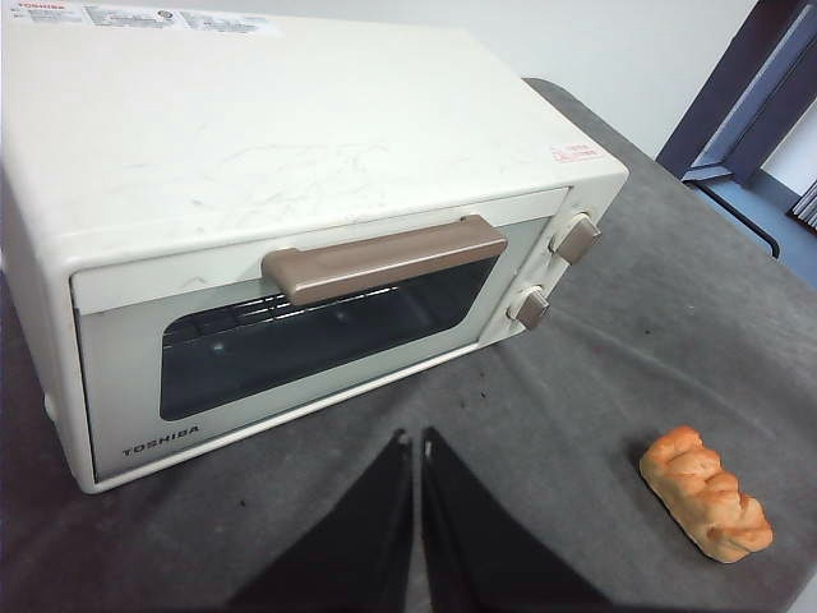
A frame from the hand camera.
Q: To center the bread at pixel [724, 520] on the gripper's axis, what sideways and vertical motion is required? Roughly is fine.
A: Right: 23 cm / down: 23 cm.
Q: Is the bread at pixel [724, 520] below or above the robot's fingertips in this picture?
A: Below.
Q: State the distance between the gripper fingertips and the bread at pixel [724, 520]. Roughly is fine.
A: Approximately 41 cm.
